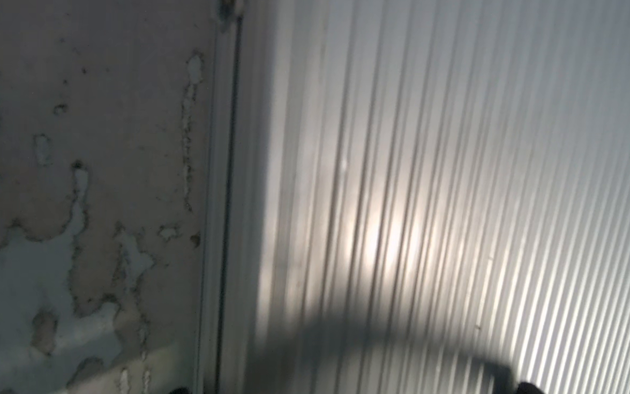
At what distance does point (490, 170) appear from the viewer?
2.81 inches

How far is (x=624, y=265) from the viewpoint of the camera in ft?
0.32

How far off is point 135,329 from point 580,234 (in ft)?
0.41

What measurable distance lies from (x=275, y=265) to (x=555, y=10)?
0.07m

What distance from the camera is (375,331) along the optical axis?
0.08m

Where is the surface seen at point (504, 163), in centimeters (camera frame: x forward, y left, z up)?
(7.2, -4.1, 0.7)

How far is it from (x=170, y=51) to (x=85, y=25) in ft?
0.06

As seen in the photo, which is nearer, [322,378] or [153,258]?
[322,378]

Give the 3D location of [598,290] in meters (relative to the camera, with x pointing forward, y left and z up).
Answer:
(0.095, -0.081, -0.025)

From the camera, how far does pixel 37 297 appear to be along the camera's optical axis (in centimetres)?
10.3

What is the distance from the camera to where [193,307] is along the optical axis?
118mm

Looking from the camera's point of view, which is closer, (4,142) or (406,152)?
(406,152)

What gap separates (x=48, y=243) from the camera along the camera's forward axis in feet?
0.33

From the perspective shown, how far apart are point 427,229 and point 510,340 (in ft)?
0.14

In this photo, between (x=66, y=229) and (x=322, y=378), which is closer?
(x=322, y=378)

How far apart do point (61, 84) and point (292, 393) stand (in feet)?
0.28

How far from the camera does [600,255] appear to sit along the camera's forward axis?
9.1cm

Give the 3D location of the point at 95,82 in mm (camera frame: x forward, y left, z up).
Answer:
(94, 53, 27)

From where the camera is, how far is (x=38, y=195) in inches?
3.84

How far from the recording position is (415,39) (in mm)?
57
